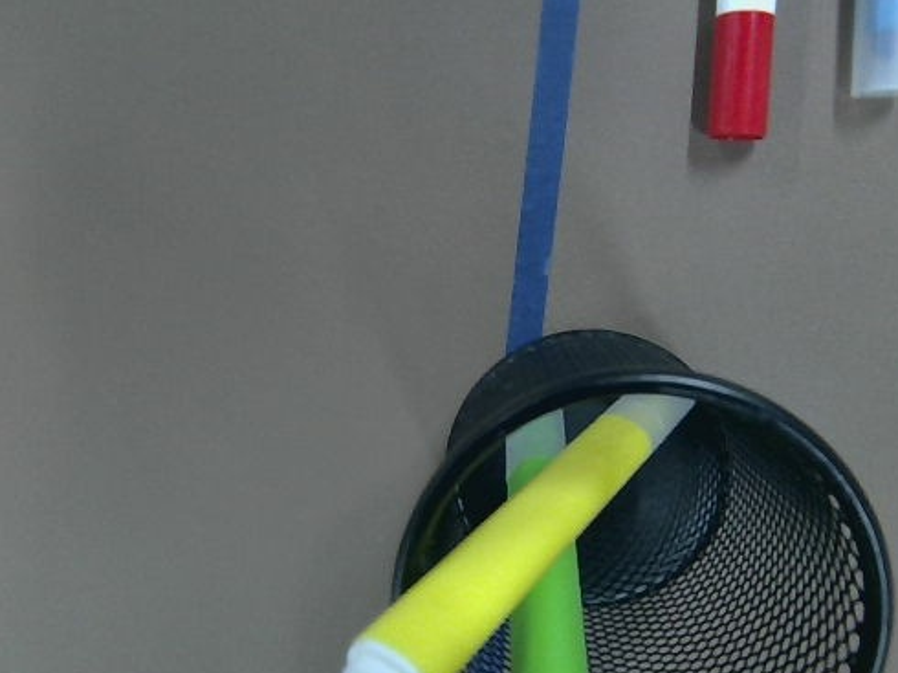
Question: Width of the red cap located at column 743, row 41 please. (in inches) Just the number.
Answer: 0.6

